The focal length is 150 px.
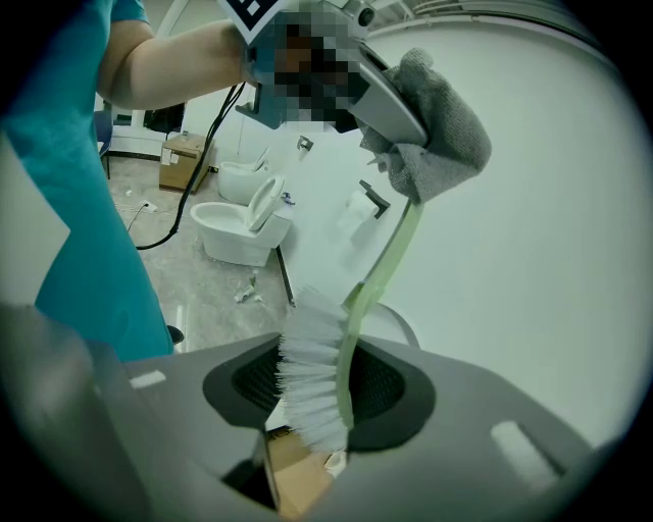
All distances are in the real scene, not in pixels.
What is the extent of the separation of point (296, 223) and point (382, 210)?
819mm

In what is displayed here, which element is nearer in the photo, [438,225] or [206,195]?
[438,225]

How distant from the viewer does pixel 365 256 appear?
77.9cm

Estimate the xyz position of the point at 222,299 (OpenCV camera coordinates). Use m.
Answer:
(-0.717, 0.323, 0.998)

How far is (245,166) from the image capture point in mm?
1774

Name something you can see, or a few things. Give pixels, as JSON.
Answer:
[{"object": "handle", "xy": [383, 266]}]

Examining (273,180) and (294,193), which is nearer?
(273,180)

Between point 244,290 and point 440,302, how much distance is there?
1.246 m

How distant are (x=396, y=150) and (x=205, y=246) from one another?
55.87 inches

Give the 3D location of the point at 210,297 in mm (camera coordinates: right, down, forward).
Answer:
(-794, 302, 954)

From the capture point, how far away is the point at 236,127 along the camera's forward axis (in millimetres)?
1679

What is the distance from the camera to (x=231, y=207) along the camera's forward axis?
1.186 m

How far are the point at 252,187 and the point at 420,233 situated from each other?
5.965 feet

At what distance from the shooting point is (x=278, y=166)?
1.860 meters

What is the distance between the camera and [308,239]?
1.185m

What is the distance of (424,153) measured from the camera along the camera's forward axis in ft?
0.318

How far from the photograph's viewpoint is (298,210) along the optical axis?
1341 millimetres

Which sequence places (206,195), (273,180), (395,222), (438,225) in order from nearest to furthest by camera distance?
(438,225) → (395,222) → (273,180) → (206,195)
